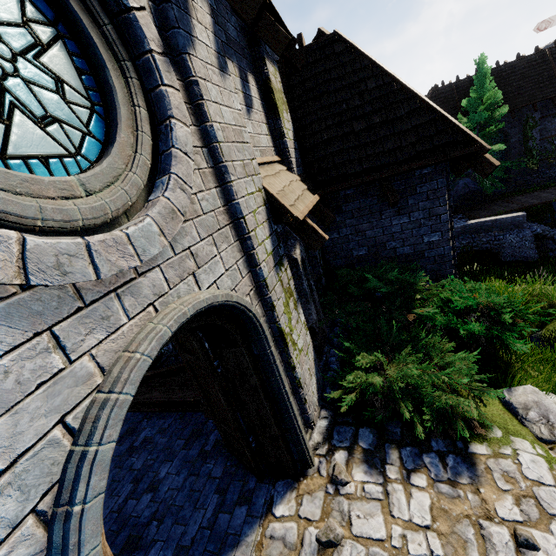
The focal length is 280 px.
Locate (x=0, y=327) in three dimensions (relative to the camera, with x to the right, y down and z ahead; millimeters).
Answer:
(-1054, 188, 1059)

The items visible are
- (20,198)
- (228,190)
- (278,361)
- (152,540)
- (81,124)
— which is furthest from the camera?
(152,540)

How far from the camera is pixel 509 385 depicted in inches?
175

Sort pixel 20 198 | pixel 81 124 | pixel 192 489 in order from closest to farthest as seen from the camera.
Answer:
1. pixel 20 198
2. pixel 81 124
3. pixel 192 489

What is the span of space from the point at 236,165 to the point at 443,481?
14.0 ft

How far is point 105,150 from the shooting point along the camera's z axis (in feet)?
6.19

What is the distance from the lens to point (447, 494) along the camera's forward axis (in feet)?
10.1

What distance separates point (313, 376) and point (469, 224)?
17.2 meters

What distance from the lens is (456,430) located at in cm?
357

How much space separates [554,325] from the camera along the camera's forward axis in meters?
6.08

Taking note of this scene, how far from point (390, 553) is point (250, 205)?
12.4 ft

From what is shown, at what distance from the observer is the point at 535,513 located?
2765mm

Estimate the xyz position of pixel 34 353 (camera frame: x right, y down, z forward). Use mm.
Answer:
(-999, 310, 1144)

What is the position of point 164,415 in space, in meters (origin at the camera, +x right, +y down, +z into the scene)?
(-2.18, 2.64, 5.34)

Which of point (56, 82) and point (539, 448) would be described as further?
point (539, 448)

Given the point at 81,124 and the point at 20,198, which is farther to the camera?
the point at 81,124

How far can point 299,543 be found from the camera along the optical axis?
9.55 feet

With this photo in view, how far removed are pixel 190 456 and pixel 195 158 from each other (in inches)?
168

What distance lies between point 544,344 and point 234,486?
682cm

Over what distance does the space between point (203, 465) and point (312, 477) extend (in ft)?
5.45

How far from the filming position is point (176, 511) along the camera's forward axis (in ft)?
11.8

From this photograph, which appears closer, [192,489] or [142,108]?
[142,108]

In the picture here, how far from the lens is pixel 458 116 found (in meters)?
20.1
